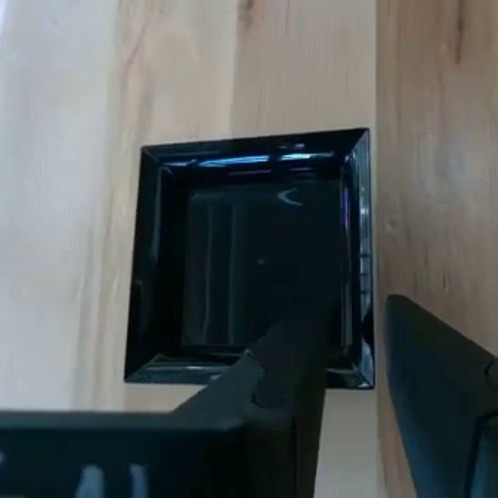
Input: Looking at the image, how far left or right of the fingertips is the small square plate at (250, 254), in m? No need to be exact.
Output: Looks like 0.03 m left.
